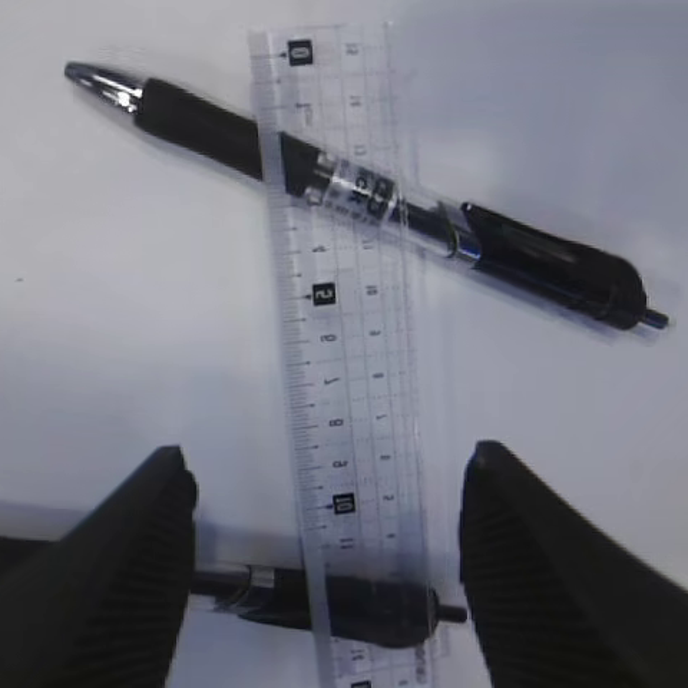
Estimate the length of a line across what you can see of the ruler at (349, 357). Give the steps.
True size ≈ 3.0 cm
Opposite edges: (283, 363), (413, 352)
Apparent size = √((413 - 283)² + (363 - 352)²) = 130 px
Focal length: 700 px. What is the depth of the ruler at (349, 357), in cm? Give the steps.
Distance from the camera = focal length × true size / apparent size = 700 × 3.0 / 130 = 16.2 cm
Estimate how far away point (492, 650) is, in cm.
10.4
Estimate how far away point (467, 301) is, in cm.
17.5
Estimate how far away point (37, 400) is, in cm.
16.6
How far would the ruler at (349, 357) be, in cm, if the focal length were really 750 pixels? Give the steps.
Distance from the camera = focal length × true size / apparent size = 750 × 3.0 / 130 = 17.3 cm
